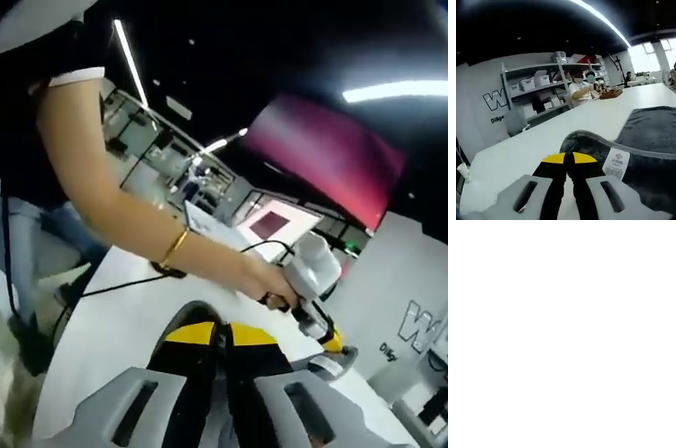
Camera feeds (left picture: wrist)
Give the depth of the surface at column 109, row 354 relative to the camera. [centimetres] 15.4 centimeters.
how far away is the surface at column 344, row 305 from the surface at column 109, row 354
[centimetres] 277.1 centimeters.
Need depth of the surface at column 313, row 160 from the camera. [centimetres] 59.7 centimeters.
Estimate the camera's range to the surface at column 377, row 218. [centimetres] 47.7 centimeters.
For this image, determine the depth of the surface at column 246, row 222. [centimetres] 82.2 centimeters.
